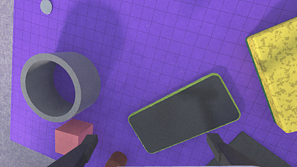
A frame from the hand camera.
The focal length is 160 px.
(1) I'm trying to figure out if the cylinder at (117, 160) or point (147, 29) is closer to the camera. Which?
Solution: The nearer one is point (147, 29).
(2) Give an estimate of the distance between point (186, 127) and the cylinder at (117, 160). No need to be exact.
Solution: Approximately 115 mm.
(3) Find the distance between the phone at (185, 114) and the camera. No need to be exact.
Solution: Looks like 219 mm.
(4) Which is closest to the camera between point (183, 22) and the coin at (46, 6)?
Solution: Point (183, 22) is the nearer one.
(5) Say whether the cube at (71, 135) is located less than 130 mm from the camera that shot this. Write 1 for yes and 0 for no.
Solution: 0
